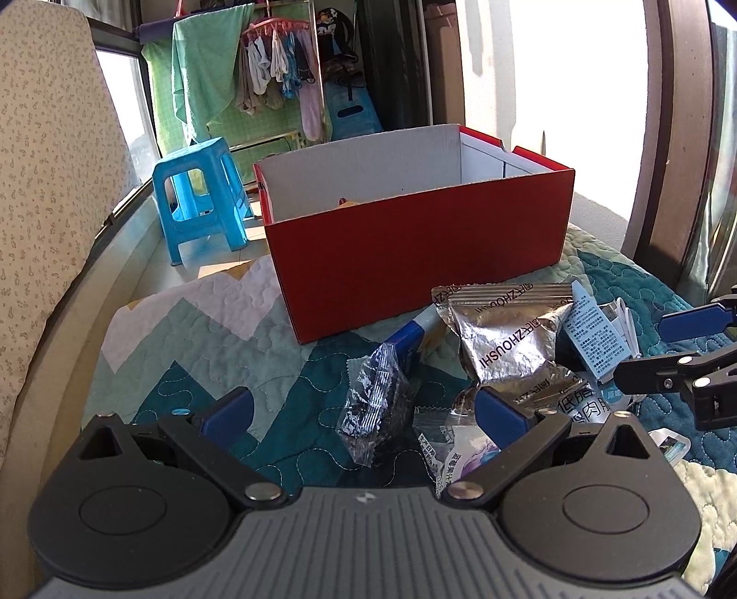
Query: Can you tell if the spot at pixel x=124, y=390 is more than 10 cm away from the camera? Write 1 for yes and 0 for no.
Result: 1
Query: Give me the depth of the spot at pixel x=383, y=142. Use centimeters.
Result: Close to 39.9 cm.
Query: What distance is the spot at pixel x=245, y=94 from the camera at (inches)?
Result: Maybe 56.2 in.
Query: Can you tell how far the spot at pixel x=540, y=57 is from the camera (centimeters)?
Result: Approximately 62.5 cm.
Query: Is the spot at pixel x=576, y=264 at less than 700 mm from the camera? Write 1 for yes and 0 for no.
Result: 1
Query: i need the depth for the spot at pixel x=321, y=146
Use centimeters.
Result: It's about 38.0 cm away.
